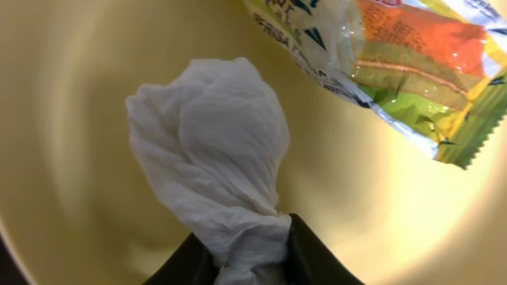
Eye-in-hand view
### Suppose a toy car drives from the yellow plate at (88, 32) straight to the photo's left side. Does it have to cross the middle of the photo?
no

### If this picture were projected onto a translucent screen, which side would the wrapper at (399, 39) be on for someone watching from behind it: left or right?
left

